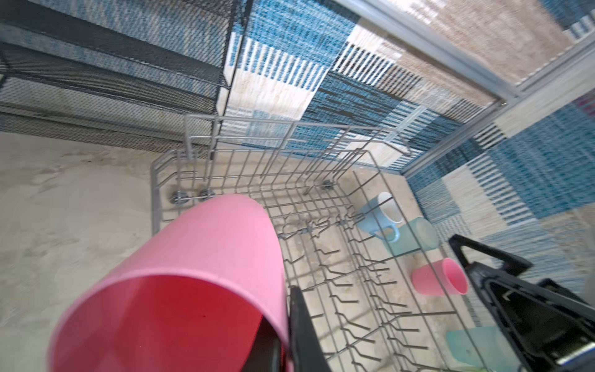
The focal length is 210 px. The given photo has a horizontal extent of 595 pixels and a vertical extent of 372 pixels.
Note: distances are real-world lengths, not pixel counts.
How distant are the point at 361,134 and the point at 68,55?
68.1 centimetres

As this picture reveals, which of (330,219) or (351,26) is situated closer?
(351,26)

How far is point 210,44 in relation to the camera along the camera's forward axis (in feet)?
1.253

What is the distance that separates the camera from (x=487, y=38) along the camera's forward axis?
1.484ft

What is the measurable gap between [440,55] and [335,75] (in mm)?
213

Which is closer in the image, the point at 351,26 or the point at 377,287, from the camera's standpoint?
the point at 351,26

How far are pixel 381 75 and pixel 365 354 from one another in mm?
580

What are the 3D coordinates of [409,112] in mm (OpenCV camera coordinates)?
(368, -186, 615)

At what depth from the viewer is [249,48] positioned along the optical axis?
1.316 feet

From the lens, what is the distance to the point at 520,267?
0.792ft

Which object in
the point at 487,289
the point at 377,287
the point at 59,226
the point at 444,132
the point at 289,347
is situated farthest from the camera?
the point at 444,132

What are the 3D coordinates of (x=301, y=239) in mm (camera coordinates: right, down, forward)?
(38, 132, 492)

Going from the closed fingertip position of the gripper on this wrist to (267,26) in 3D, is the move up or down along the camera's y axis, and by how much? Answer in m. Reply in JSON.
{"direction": "up", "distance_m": 0.310}

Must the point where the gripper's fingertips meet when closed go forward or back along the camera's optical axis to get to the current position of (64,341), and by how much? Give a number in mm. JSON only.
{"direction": "back", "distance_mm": 29}

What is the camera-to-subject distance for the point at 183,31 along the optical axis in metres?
0.357

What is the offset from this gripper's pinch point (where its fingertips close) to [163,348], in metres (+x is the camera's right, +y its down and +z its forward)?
(-0.058, 0.025, 0.006)

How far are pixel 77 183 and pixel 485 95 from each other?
1.004m

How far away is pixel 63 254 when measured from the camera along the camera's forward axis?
32.1 cm

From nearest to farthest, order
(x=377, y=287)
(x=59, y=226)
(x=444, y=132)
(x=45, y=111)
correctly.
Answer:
1. (x=59, y=226)
2. (x=45, y=111)
3. (x=377, y=287)
4. (x=444, y=132)

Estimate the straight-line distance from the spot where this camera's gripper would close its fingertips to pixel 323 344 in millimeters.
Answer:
407

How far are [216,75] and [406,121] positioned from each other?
1.844ft

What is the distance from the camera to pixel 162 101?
43.0 cm

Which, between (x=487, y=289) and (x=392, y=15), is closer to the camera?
(x=487, y=289)

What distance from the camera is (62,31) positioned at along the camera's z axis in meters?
0.320

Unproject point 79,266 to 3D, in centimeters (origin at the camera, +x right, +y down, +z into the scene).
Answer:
(-31.9, 12.6, 32.1)

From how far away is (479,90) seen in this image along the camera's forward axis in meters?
0.580

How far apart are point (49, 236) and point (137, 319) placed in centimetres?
37.6
